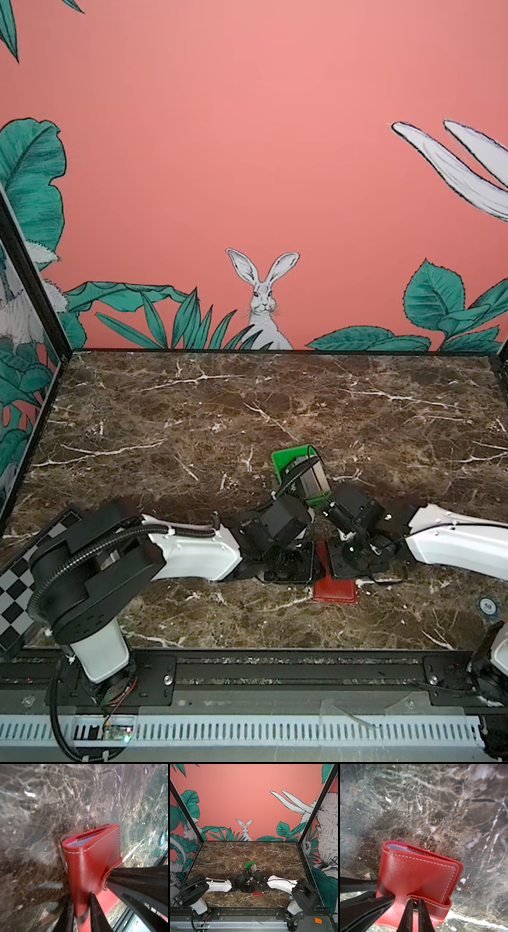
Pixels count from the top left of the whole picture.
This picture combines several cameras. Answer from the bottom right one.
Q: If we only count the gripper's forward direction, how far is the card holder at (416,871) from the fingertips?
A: 5 mm
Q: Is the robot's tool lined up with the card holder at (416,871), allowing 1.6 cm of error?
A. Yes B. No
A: B
